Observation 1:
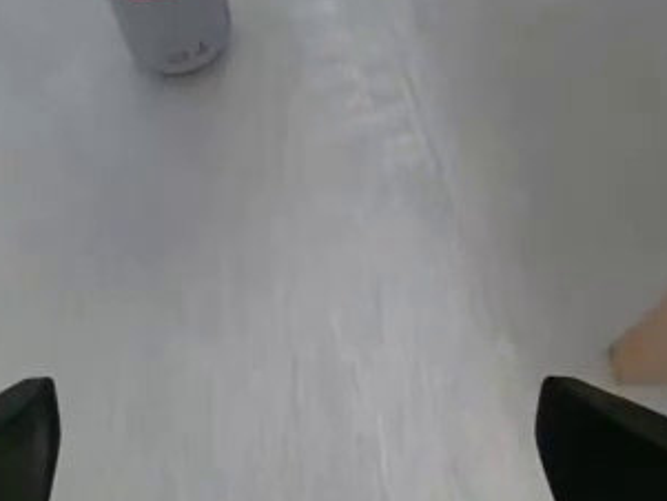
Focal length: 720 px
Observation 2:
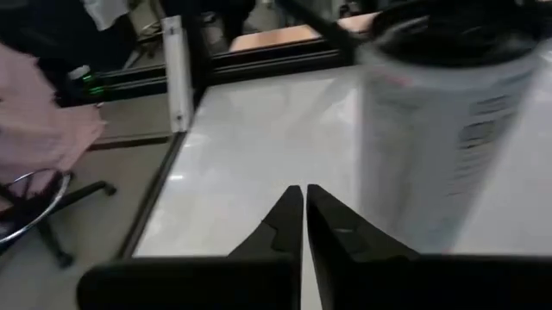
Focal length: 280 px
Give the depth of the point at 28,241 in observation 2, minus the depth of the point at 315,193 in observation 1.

42.9 inches

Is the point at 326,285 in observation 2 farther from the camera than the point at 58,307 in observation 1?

no

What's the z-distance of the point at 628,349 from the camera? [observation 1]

approx. 13.4 inches

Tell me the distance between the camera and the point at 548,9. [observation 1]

approx. 17.6 inches

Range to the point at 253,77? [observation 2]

approx. 17.3 inches

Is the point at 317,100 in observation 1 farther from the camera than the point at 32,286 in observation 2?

no

